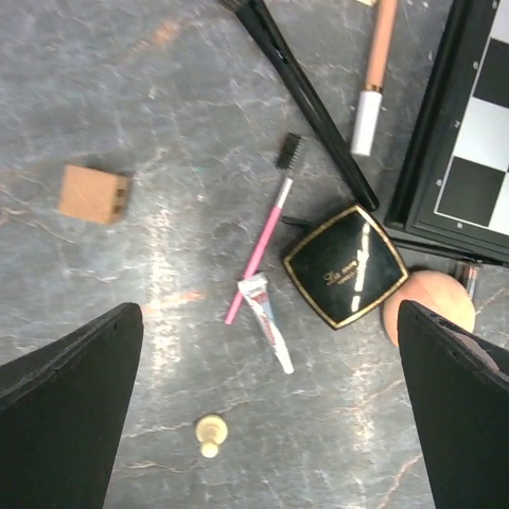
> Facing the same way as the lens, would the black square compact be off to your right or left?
Right.
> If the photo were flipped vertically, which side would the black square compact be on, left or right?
Right.
